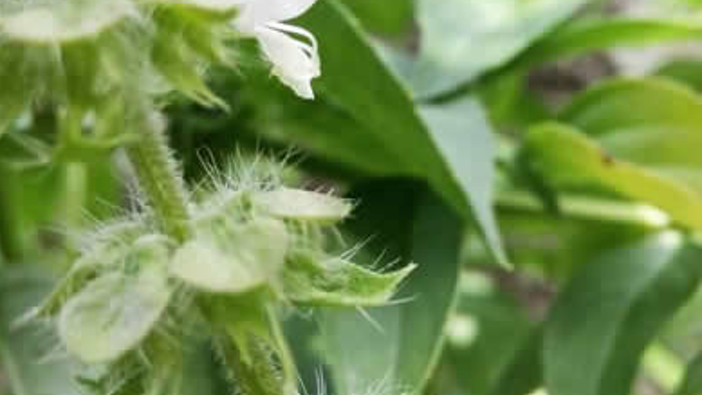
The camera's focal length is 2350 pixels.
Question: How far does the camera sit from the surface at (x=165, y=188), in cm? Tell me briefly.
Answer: About 7.5 cm from the camera.

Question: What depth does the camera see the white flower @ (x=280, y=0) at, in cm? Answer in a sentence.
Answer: It's about 8.3 cm away.

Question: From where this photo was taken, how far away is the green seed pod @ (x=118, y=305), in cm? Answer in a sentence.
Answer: That's 7.3 cm.

